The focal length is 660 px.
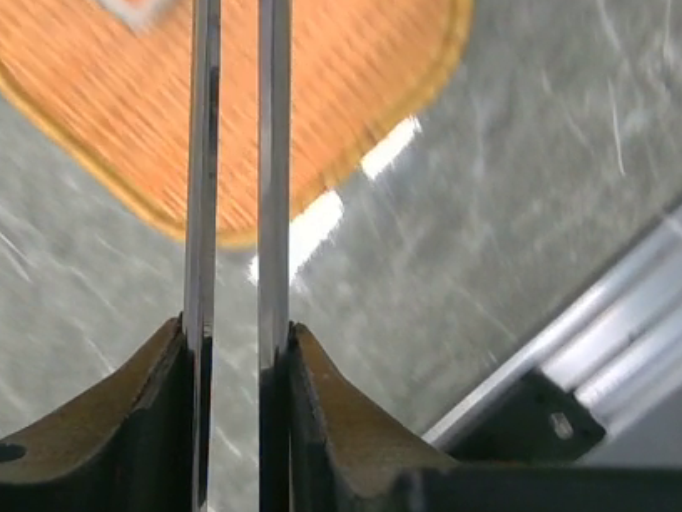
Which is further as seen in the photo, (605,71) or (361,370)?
(361,370)

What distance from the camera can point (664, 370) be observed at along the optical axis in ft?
1.345

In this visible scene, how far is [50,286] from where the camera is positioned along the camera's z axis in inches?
14.33

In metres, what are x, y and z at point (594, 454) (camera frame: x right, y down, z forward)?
(0.158, 0.125, 0.429)

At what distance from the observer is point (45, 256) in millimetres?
356

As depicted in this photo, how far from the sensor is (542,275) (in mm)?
381

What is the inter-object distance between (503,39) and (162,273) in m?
0.217

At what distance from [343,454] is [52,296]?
13.22 inches

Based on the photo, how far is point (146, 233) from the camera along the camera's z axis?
1.163 feet

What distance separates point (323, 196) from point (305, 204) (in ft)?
0.083

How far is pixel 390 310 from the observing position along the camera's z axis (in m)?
0.384

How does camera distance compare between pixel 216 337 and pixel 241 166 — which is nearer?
pixel 241 166

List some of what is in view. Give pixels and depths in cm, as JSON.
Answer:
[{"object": "woven tray", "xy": [370, 52], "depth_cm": 31.1}]

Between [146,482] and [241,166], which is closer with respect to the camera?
[146,482]

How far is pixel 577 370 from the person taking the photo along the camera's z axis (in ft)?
1.336

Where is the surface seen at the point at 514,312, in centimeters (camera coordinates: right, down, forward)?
(9.8, 3.2, 39.0)

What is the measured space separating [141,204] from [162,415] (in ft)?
0.789

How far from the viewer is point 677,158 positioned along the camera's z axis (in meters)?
0.358
